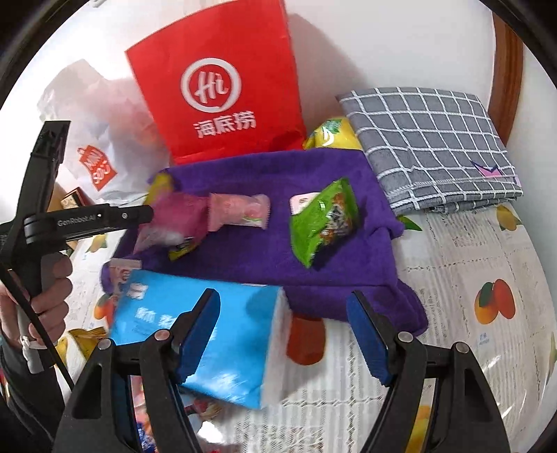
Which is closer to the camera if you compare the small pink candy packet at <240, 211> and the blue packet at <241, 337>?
blue packet
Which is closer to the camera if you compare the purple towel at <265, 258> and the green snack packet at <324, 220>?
green snack packet
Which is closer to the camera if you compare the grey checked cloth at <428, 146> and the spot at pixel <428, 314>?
spot at pixel <428, 314>
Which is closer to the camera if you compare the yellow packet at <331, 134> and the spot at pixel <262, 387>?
spot at pixel <262, 387>
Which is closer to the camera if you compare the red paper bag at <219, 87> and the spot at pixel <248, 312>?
spot at pixel <248, 312>
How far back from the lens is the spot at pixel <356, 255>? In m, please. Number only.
0.205
